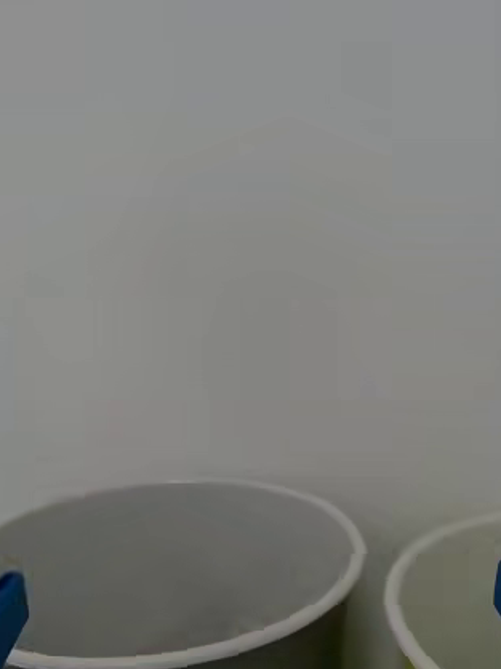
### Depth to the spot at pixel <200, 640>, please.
39.7 centimeters.

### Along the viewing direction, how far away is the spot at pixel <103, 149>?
40.8 centimeters.

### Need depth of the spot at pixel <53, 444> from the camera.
45.9 centimeters.

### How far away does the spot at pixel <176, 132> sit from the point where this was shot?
38.5 centimeters.

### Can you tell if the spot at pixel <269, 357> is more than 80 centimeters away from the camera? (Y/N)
N.

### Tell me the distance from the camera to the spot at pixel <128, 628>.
38.5 centimeters.

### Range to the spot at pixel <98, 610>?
37.4 centimeters.

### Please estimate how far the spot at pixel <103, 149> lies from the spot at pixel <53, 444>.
20.9 centimeters.

